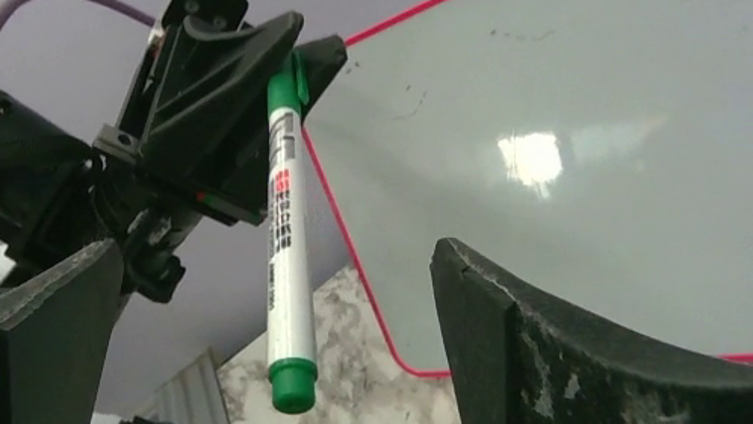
Operator: What's the camera depth reading for the marker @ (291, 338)? A rough figure will do. Say it as you would aloud.
Robot: Twelve centimetres.
